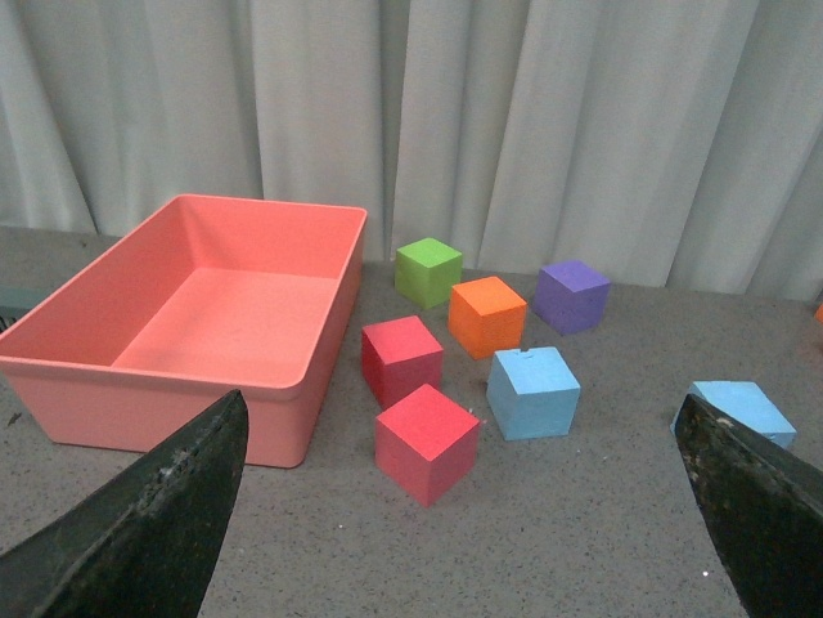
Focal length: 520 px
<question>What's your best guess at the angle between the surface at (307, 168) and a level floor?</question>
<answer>about 88 degrees</answer>
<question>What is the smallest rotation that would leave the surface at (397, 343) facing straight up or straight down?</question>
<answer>about 1 degree</answer>
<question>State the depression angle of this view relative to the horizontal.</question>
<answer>about 33 degrees</answer>
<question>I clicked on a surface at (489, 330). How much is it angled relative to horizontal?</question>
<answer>about 88 degrees</answer>
